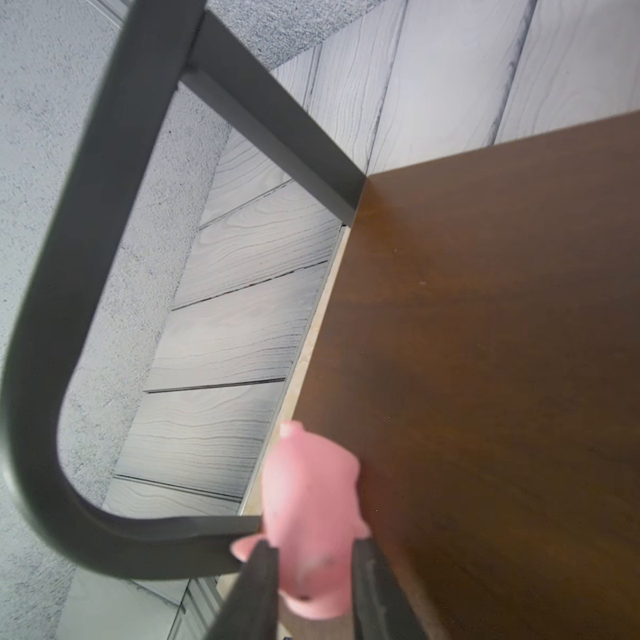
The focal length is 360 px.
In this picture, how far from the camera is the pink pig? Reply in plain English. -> It's 3.9 in away.
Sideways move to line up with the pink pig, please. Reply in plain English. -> Maybe 0.2 in left.
